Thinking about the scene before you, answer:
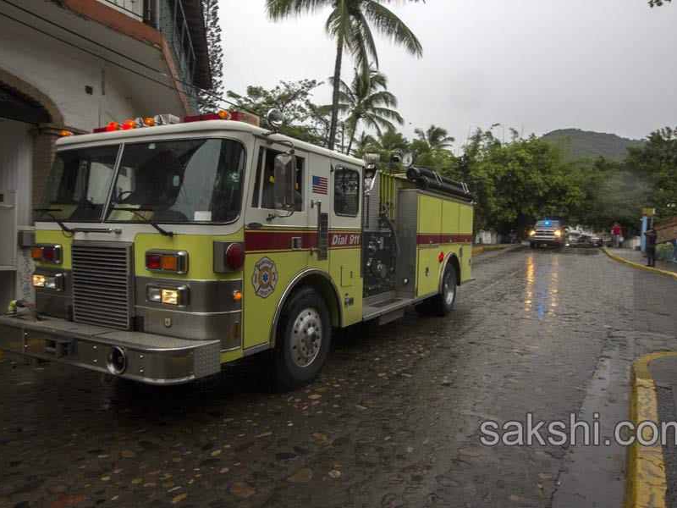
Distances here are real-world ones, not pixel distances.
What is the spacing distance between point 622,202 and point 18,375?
47.5 m

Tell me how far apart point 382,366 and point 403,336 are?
159 cm

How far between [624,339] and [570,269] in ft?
37.0

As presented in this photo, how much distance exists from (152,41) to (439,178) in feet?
16.8

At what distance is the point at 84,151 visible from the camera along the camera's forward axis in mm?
4708

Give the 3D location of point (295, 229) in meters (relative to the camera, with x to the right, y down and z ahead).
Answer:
(-0.41, -0.24, 4.66)

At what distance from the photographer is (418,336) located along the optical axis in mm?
7199

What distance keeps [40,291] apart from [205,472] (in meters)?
2.58

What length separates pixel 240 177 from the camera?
400 centimetres

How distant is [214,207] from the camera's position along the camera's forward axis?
12.6 ft

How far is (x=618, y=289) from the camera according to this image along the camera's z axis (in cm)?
1224

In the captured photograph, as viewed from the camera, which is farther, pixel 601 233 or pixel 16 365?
pixel 601 233

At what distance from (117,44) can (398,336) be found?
6369 millimetres

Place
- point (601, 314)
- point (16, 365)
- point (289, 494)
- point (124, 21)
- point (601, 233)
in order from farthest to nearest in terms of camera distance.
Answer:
point (601, 233)
point (601, 314)
point (124, 21)
point (16, 365)
point (289, 494)

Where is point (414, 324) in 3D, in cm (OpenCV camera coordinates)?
(128, 119, 808)

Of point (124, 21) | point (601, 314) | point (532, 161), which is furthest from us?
point (532, 161)

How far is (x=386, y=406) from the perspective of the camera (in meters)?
4.44

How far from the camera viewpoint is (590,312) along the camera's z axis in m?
8.97

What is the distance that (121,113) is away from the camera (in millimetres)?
9164

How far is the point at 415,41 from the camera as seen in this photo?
15667 millimetres

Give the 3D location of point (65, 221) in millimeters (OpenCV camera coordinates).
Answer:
(-2484, -297, 4519)

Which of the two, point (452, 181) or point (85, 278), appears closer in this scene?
point (85, 278)

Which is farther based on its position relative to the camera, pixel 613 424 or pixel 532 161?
pixel 532 161
